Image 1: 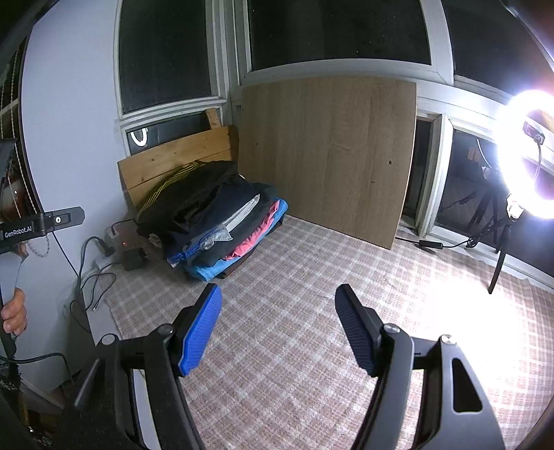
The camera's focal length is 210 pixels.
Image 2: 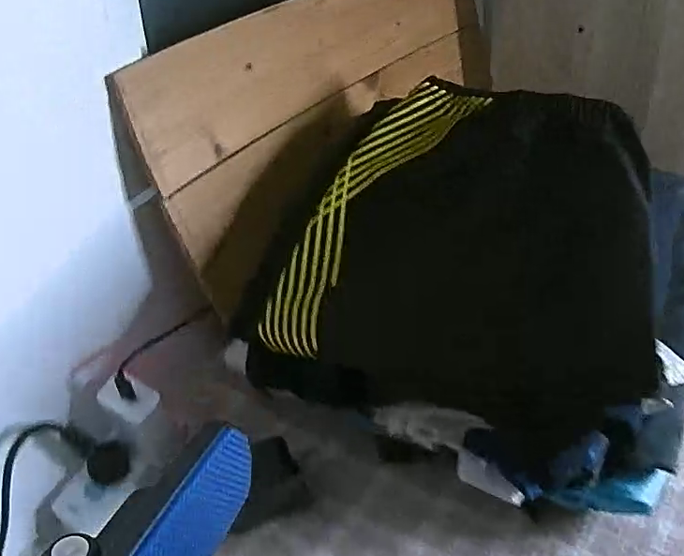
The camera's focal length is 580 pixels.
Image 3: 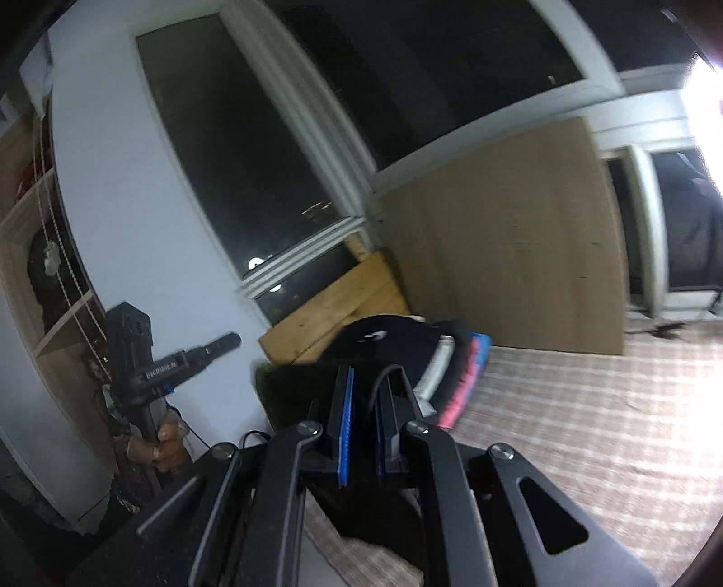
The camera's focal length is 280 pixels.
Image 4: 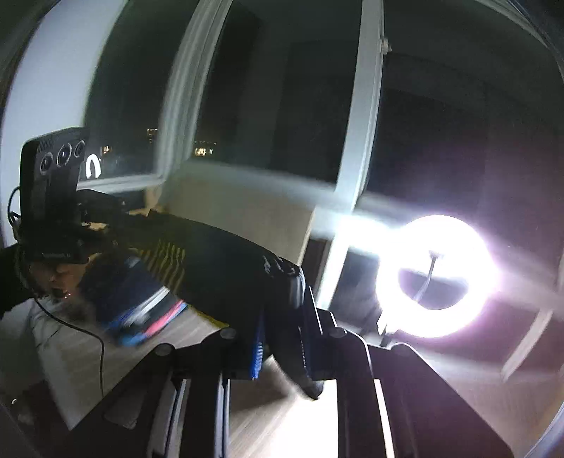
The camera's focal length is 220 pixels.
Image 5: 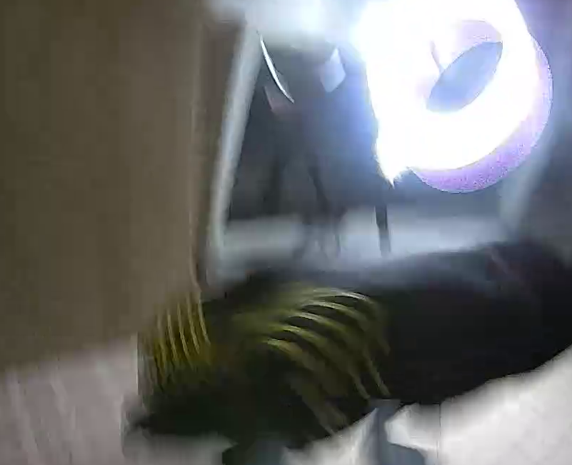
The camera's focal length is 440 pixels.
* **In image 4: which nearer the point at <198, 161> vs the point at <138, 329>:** point at <138, 329>
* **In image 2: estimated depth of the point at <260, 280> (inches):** 14
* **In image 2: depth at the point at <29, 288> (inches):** 13
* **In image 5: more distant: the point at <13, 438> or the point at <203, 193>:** point at <203, 193>
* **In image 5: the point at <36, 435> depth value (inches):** 12
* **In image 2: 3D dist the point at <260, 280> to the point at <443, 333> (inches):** 5
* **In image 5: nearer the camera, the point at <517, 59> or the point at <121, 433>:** point at <121, 433>
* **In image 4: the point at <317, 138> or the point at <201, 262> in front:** point at <201, 262>
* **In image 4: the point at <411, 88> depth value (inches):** 16
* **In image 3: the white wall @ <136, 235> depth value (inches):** 19
